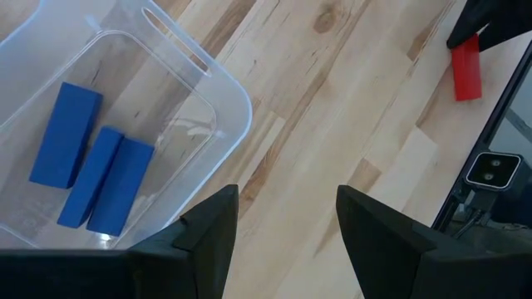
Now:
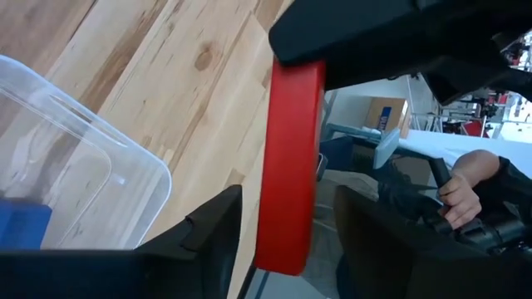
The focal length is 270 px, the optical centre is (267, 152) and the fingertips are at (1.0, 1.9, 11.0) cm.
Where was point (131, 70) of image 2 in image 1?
[244, 28]
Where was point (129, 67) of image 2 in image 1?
[242, 26]
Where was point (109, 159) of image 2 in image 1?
[214, 116]
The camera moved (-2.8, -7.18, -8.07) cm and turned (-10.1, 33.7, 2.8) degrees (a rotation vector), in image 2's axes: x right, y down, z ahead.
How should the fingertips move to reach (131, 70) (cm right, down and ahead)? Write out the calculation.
Match in image 1: (244, 28)
Lens distortion: small
With the camera's turn undone = (244, 28) rotated by (10.1, -33.7, -2.8) degrees = (22, -81)
Shift in y = -81 - 70 = -151 px
Pixels from centre = -81 - 152 = -233 px
Depth = (focal length · move down - pixels from centre · move ahead) / shift = (270 · (-7.18) - (-233) · (-8.07)) / (-151) = (-1938.6 - 1880.31) / (-151) = -3818.91 / (-151) = 25.3 cm
Right of the camera ≈ -12.9 cm
Down from the camera ≈ -7.8 cm
From the fingertips = (right, down, depth) - fingertips = (-12.9, -7.8, 25.3) - (1.0, 1.9, 11.0) = (-13.9, -9.7, 14.3) cm
Between the fingers? no
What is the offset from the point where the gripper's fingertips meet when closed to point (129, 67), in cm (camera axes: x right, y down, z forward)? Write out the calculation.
Match in image 1: (242, 26)
Lens distortion: small
With the camera's turn undone = (242, 26) rotated by (10.1, -33.7, -2.8) degrees = (18, -86)
Shift in y = -86 - 67 = -153 px
Pixels from centre = -86 - 152 = -238 px
Depth = (focal length · move down - pixels from centre · move ahead) / shift = (270 · (-7.18) - (-238) · (-8.07)) / (-153) = (-1938.6 - 1920.66) / (-153) = -3859.26 / (-153) = 25.2 cm
Right of the camera ≈ -13.1 cm
Down from the camera ≈ -8.0 cm
From the fingertips = (right, down, depth) - fingertips = (-13.1, -8.0, 25.2) - (1.0, 1.9, 11.0) = (-14.1, -9.9, 14.2) cm
Between the fingers? no
